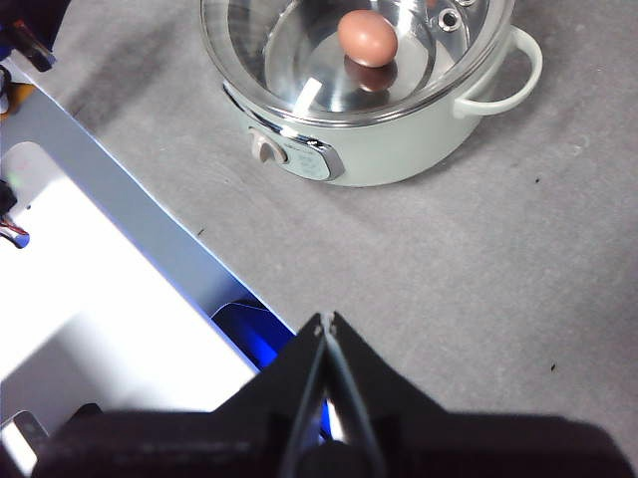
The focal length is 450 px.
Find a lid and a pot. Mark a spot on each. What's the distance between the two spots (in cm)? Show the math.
Lid: pixel (299, 40), depth ≈ 45.4 cm
Pot: pixel (389, 149), depth ≈ 35.1 cm
Difference in the image plane ≈ 15.1 cm
Depth difference = 45.4 − 35.1 = 10.3 cm
Straight-line distance = √(difference in the image plane² + depth difference²) = √(15.1² + 10.3²) = 18.3 cm
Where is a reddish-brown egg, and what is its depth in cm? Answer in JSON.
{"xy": [366, 37], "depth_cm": 38.3}
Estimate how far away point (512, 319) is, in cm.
39.1
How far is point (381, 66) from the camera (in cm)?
39.6
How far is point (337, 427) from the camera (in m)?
0.11
